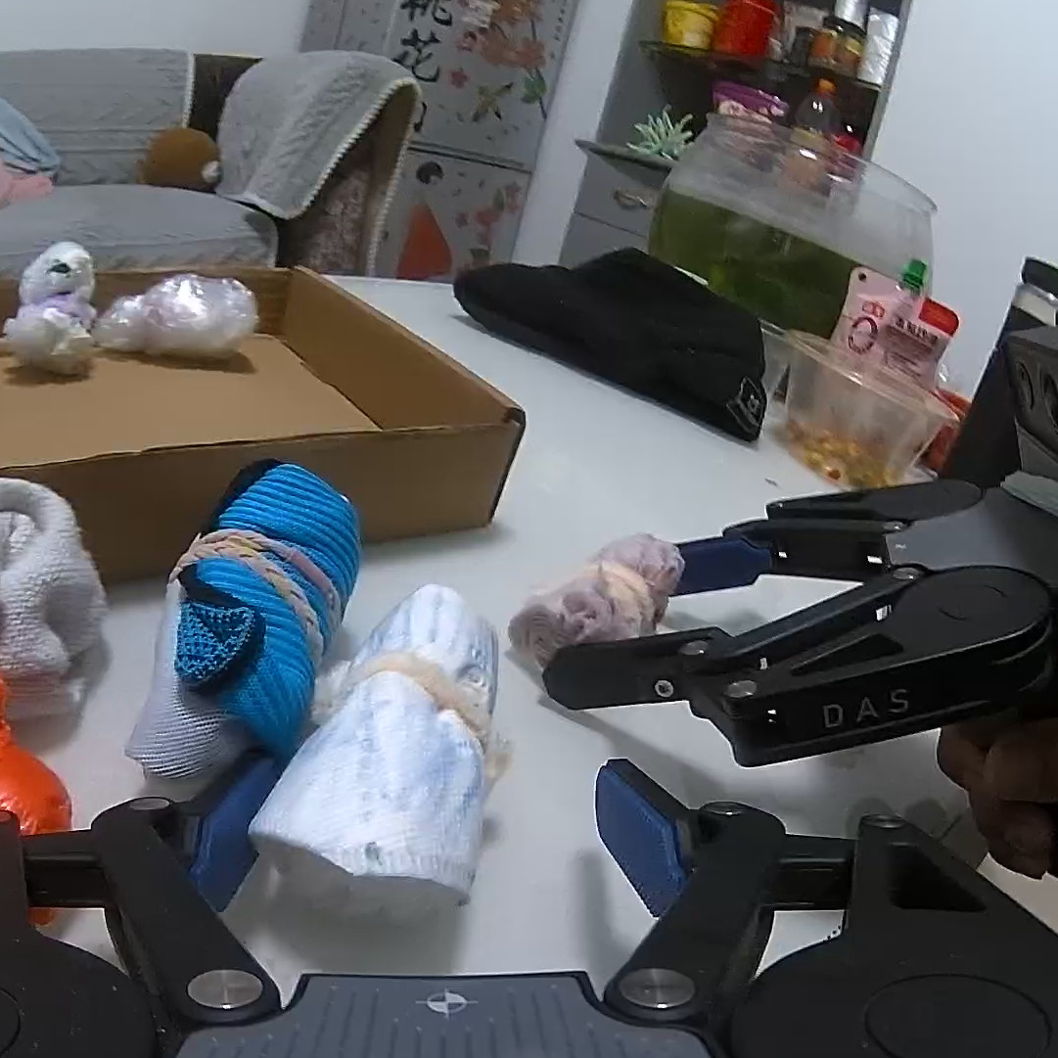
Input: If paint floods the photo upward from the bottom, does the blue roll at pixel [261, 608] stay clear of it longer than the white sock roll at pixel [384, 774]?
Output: yes
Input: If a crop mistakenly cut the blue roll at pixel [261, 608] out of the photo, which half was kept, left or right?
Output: right
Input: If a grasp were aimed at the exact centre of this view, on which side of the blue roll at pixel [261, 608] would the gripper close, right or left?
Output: right
